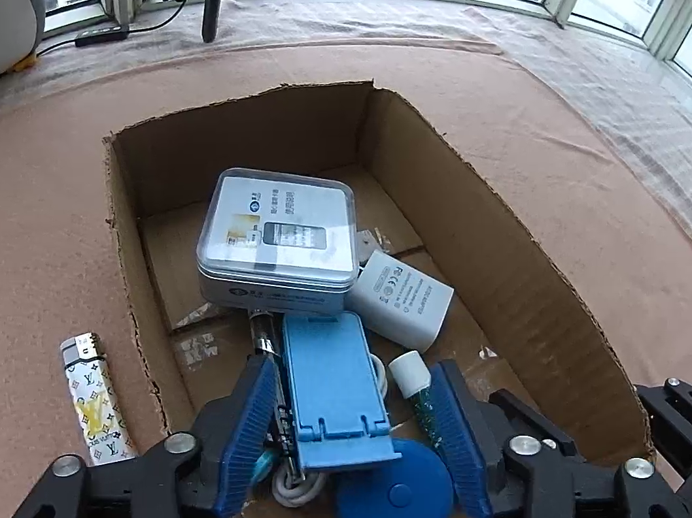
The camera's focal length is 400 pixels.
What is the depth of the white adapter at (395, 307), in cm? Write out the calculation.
Actual size: about 3.7 cm
Endpoints: (381, 335), (416, 270)
Size in pixels = sqrt((416 - 381)^2 + (335 - 270)^2) = 74 px
Distance = focal length * actual size / size in pixels = 400 * 3.7 / 74 = 20.0 cm
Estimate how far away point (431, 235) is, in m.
0.238
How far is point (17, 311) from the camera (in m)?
0.168
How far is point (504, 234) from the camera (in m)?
0.195
